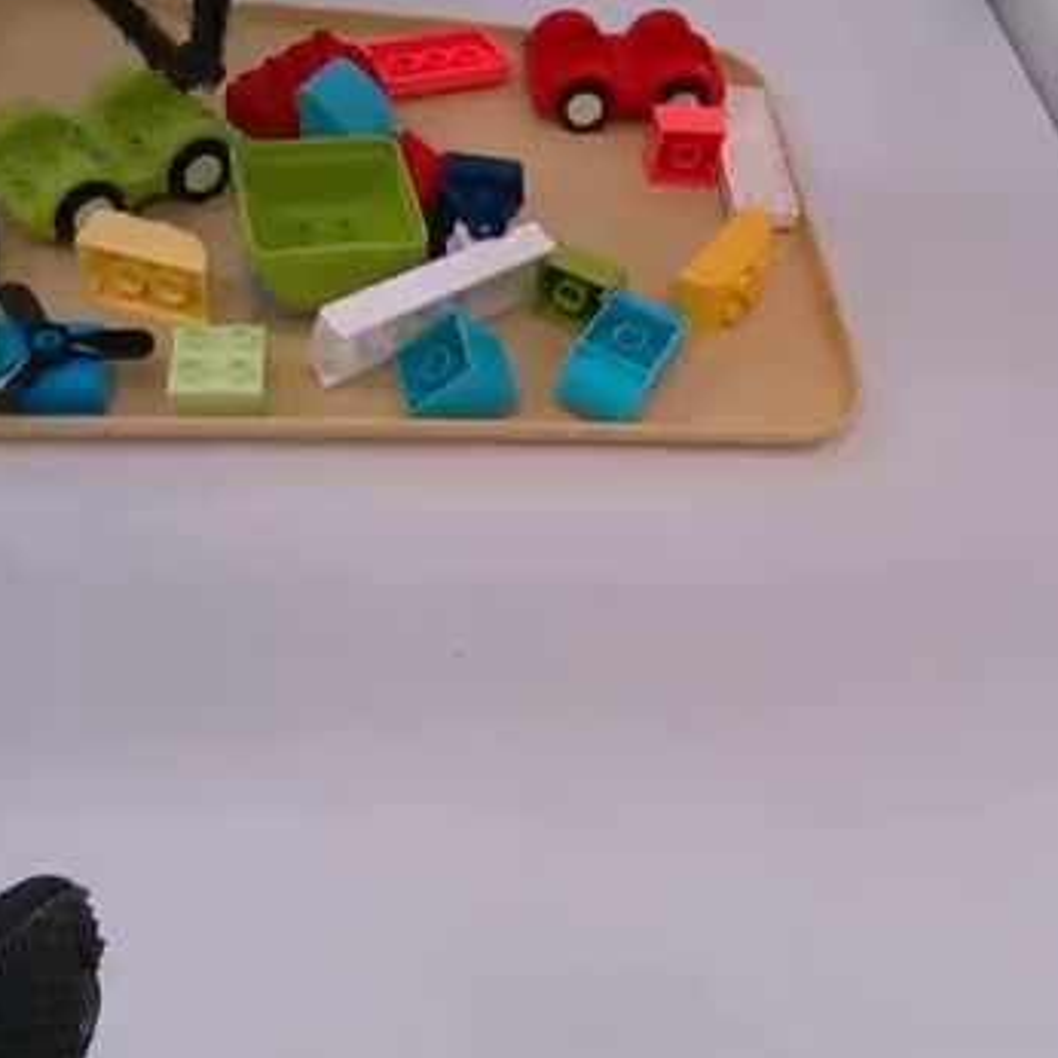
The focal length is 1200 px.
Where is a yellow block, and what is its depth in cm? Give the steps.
Position in the image: (139, 264)
Edges: (76, 246), (203, 282)
Apparent span = √((203 − 76)² + (282 − 246)²) = 132 px
Actual span ≈ 4.6 cm
Distance from the camera = focal length × actual span ÷ apparent span = 1200 × 4.6 ÷ 132 = 41.8 cm
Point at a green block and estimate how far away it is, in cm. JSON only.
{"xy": [576, 279], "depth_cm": 48.2}
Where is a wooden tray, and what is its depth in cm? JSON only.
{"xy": [772, 380], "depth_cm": 50.3}
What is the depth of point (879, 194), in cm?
60.3
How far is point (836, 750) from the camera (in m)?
0.406
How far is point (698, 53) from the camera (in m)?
0.584
